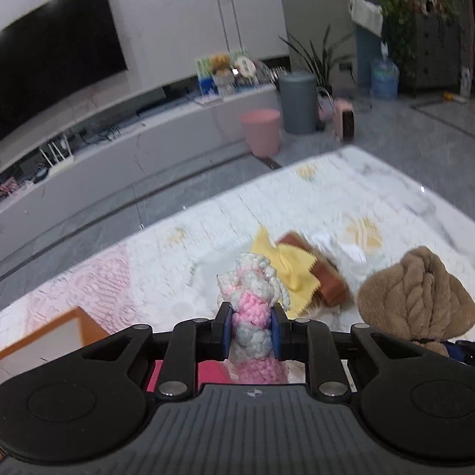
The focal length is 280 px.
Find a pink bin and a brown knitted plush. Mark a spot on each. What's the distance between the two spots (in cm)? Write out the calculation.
Pink bin: at (262, 124), depth ≈ 129.5 cm
Brown knitted plush: at (414, 299), depth ≈ 18.5 cm
Gap in the image plane ≈ 65.7 cm
Depth gap = 129.5 - 18.5 = 111.0 cm
Straight-line distance = sqrt(gap in the image plane^2 + depth gap^2) = sqrt(65.7^2 + 111.0^2) = 129.0 cm
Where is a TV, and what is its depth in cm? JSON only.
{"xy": [65, 46], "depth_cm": 90.8}
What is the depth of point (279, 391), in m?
0.061
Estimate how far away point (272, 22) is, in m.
1.426
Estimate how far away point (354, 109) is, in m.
1.844
